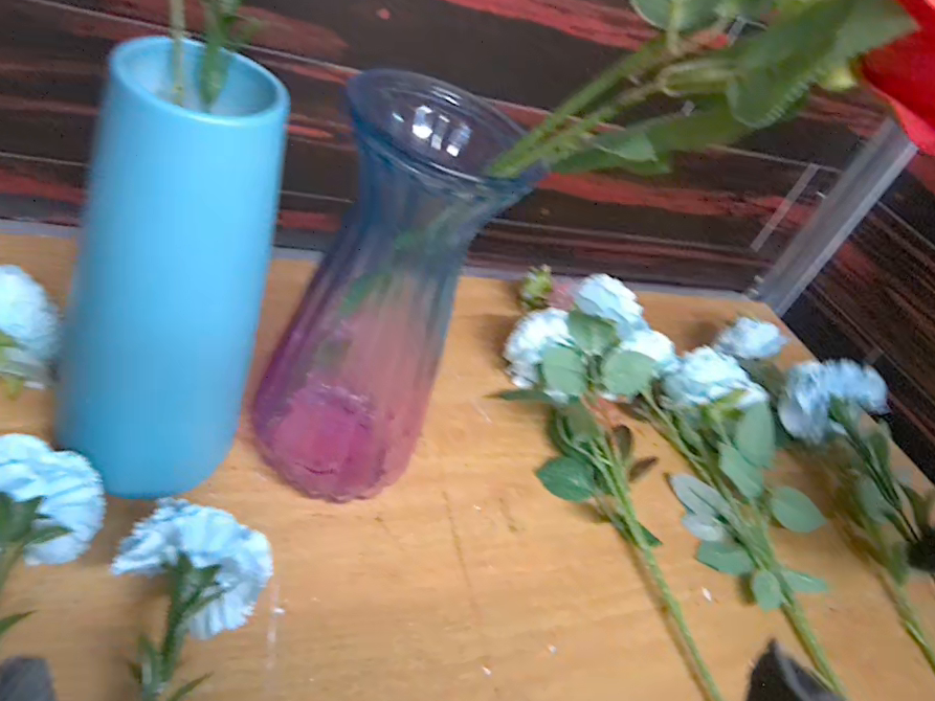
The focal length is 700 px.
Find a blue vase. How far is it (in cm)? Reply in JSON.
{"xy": [186, 170], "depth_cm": 27.7}
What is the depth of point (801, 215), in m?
0.801
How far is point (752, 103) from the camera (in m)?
0.224
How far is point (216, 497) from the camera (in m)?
0.394
